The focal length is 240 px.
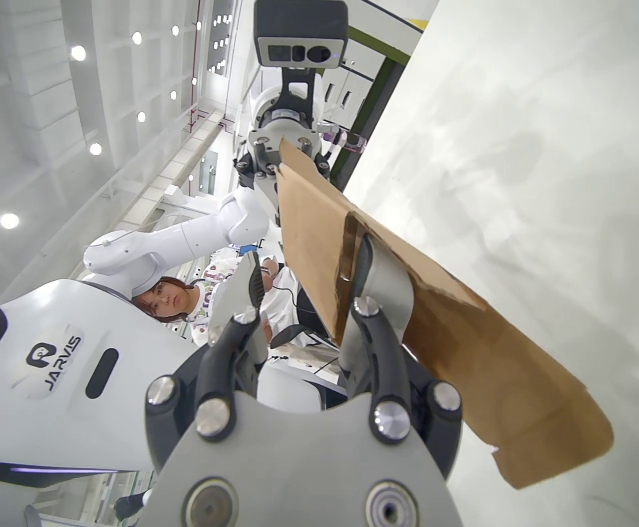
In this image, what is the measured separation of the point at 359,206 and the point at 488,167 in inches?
12.57

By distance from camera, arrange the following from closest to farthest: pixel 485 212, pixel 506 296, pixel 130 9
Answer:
pixel 506 296, pixel 485 212, pixel 130 9

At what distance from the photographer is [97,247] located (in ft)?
1.511

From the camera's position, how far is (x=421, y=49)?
0.408 metres

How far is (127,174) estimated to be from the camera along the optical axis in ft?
16.133

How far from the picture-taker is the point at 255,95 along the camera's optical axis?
29.6 centimetres

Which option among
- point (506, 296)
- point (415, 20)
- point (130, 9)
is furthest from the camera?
point (130, 9)

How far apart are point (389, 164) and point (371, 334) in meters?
0.444

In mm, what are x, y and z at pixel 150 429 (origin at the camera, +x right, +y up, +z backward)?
(-43, -47, -58)

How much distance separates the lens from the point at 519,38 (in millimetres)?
227

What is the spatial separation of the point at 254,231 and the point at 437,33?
50.5 cm

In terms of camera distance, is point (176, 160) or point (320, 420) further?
point (176, 160)

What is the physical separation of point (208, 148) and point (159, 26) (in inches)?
97.36

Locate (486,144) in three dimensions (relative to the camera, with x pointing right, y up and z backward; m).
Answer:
(0.196, 0.119, -0.255)

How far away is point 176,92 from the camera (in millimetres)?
5514

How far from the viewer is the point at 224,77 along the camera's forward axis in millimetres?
5659

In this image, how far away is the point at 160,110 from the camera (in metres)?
5.237

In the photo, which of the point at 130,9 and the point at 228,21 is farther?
the point at 228,21

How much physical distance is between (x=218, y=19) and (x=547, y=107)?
747.8 centimetres

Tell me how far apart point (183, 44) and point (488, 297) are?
24.621 ft

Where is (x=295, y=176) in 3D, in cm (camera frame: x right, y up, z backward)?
(-0.9, 4.0, -12.8)

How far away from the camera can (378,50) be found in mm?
651

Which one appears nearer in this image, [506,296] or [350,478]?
[350,478]
